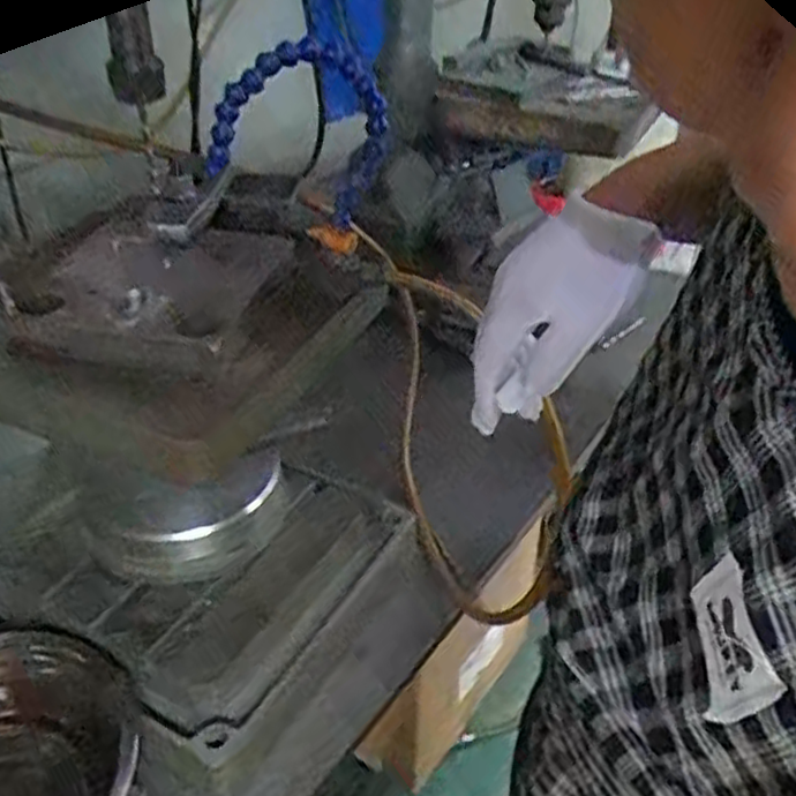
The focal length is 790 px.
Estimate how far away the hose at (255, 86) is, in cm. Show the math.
Opposite edges: (222, 95), (383, 157)
Physical size ~ 11.2 cm
Apparent size = sqrt((383 - 222)**2 + (157 - 95)**2) = 173 px
Depth = focal length * physical size / apparent size = 790 * 11.2 / 173 = 51.1 cm
